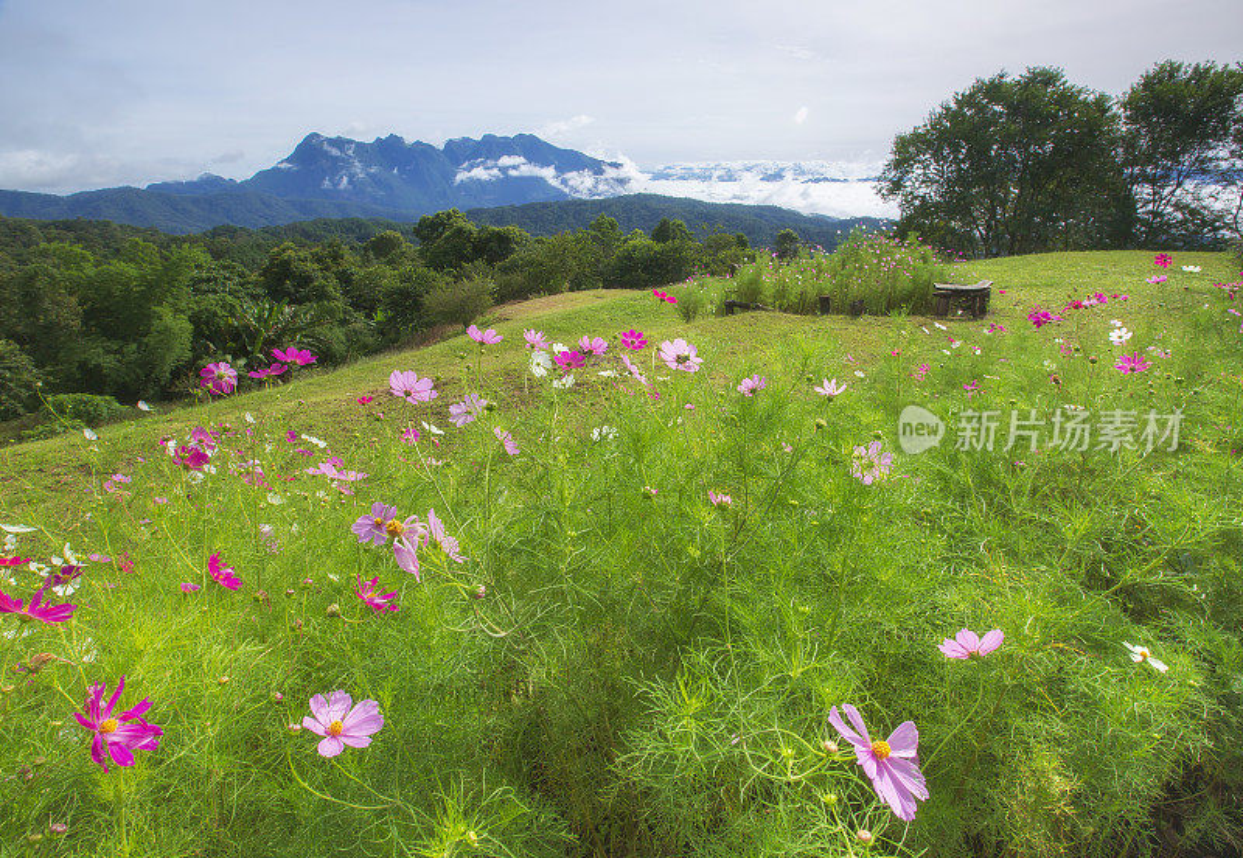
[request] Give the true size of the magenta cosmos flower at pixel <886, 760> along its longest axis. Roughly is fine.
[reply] 70mm
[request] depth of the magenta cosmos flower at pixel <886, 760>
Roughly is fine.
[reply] 376mm
